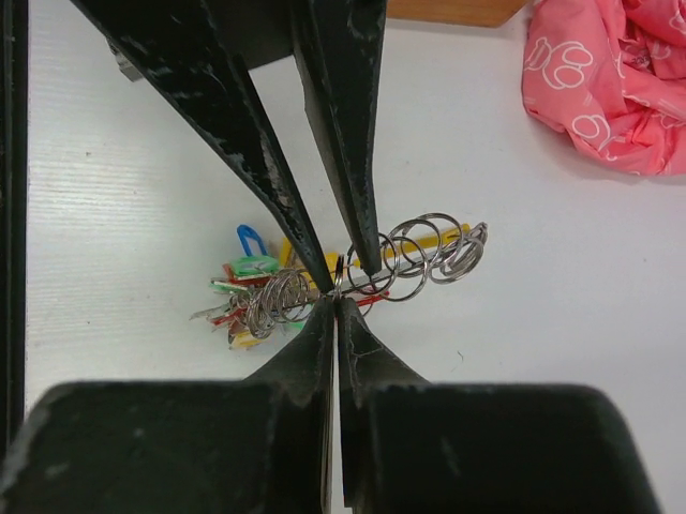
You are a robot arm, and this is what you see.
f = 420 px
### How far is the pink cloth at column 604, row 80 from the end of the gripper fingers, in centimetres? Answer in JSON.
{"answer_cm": 37.3}

